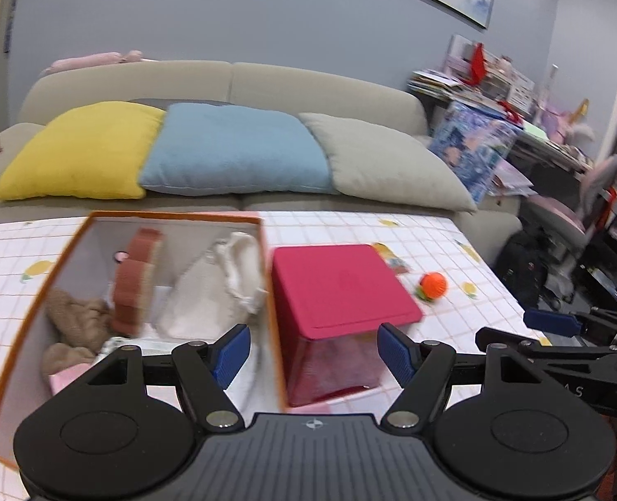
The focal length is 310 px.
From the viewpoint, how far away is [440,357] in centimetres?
8.7

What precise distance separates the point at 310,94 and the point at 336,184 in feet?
2.528

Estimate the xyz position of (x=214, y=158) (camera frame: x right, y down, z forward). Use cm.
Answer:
(-19.1, -18.6, 58.4)

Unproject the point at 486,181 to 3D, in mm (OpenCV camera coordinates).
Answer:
(580, -229, 867)

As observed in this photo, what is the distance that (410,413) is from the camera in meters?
0.060

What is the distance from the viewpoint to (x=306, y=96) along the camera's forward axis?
1212 mm

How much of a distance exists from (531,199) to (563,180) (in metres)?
0.607

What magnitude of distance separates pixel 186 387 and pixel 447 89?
1609 mm

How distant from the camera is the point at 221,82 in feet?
3.583

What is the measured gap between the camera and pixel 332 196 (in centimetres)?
73.1

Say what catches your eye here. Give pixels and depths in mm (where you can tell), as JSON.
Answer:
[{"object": "orange box", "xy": [28, 323]}, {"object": "red box", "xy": [341, 286], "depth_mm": 277}, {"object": "brown plush", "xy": [76, 315], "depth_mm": 217}, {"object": "toast-shaped toy", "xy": [135, 282], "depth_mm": 251}, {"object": "checked tablecloth", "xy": [354, 228], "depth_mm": 608}, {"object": "orange ball", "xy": [434, 285], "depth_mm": 450}]

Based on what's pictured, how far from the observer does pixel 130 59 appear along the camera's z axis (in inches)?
39.49

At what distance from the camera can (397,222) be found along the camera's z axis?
676 mm

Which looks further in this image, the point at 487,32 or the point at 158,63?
the point at 487,32

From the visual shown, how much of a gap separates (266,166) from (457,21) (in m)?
1.653

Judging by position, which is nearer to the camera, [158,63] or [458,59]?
[158,63]

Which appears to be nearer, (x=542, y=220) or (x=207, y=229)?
(x=207, y=229)

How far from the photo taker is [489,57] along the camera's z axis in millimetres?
1369
